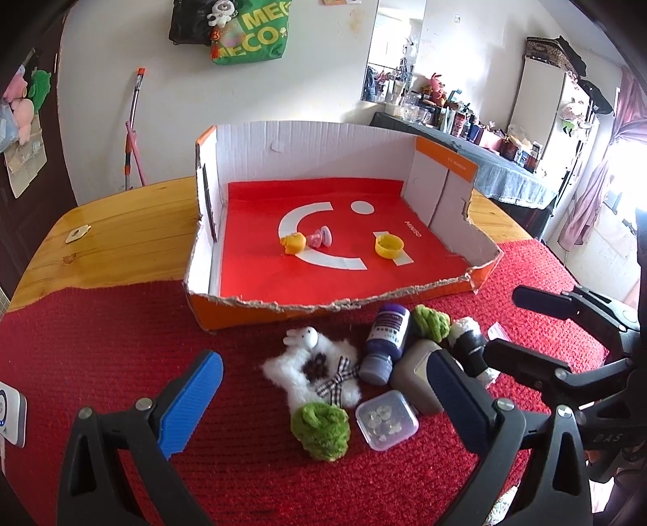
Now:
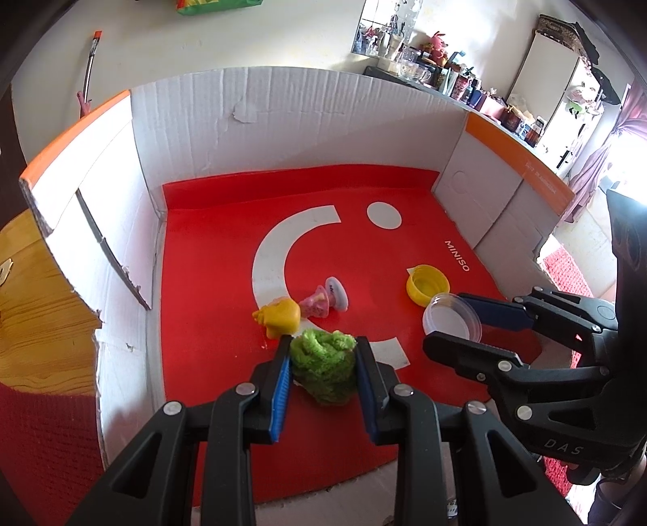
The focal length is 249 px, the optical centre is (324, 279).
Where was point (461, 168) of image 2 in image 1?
[416, 175]
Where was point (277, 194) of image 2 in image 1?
[295, 195]
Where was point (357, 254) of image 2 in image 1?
[341, 224]
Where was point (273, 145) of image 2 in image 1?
[293, 166]
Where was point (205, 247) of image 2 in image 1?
[252, 217]
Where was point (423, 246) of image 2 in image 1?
[387, 223]
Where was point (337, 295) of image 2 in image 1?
[326, 236]
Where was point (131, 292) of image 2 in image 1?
[210, 225]
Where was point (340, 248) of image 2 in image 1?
[331, 221]
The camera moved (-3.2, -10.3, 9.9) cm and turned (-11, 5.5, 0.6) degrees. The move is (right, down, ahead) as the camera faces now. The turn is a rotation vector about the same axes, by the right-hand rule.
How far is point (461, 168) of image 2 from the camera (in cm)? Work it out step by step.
In image 1: (416, 175)
Lens distortion: too large to triangulate
Estimated depth ≈ 19.9 cm
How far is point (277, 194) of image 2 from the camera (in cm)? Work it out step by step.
In image 1: (295, 195)
Lens distortion: small
Without the rotation = (295, 195) rotated by (11, -5.5, -0.6) degrees = (265, 136)
Disparity in y = 136 − 194 = -58 px
Pixels from centre = 136 − 279 = -143 px
Depth = (focal length × move down − pixels from centre × move ahead) ÷ disparity = (249 × (-10.3) − (-143) × 9.9) ÷ (-58) = (-2564.7 − (-1415.7)) ÷ (-58) = -1149 ÷ (-58) = 19.8 cm
